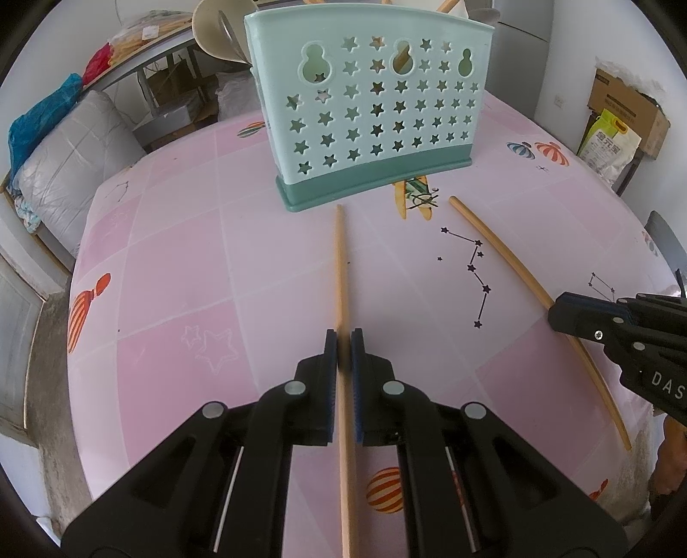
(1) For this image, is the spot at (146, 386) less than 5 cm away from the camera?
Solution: Nope.
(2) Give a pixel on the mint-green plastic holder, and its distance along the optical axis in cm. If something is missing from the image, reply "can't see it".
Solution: (369, 107), 14.8 cm
